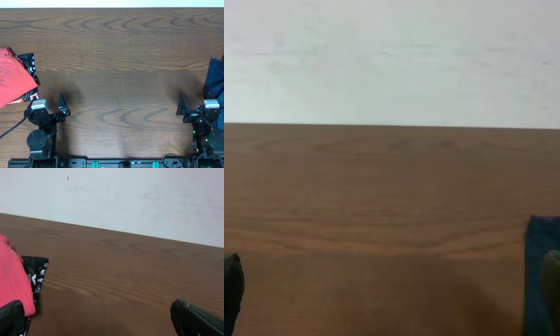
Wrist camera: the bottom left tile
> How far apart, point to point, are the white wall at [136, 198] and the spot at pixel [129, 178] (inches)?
2.8 inches
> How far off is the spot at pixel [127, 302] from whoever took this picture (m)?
0.320 meters
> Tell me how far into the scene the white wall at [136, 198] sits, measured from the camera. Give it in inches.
21.9 inches
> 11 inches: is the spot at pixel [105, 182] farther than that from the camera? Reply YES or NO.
YES
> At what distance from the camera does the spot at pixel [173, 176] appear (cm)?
51.8 centimeters
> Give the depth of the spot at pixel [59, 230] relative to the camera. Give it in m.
0.553 meters
